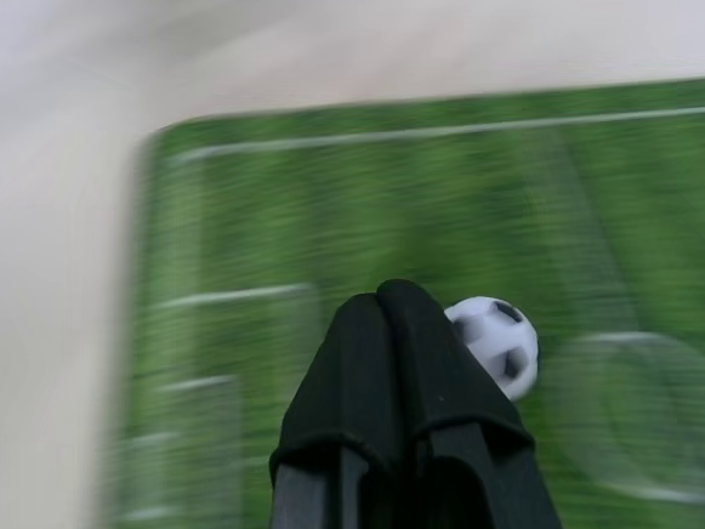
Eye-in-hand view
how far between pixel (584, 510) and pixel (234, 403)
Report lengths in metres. 0.084 m
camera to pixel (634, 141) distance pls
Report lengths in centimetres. 15.4 cm
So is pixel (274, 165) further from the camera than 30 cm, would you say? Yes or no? No
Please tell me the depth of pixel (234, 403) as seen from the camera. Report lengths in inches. 4.6 in
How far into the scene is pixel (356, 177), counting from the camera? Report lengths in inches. 5.9 in
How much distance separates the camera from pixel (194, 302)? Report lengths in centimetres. 12.9 cm
